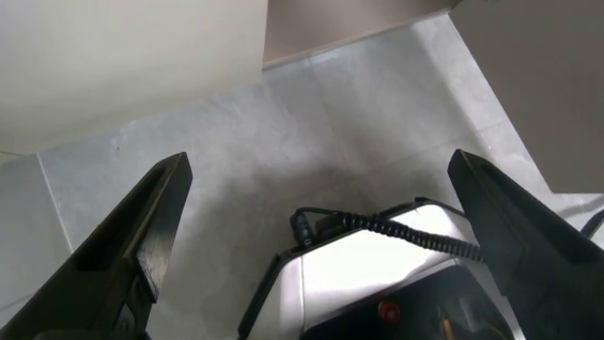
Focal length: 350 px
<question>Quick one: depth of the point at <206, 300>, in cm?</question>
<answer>65.7 cm.</answer>
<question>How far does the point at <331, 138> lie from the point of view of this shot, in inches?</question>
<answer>28.1 in.</answer>
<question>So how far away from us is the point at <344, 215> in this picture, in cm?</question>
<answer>47.6 cm.</answer>
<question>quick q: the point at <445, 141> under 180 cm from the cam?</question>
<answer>Yes.</answer>
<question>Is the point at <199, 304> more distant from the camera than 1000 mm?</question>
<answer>No.</answer>
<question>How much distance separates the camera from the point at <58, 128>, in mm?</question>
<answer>476 mm.</answer>
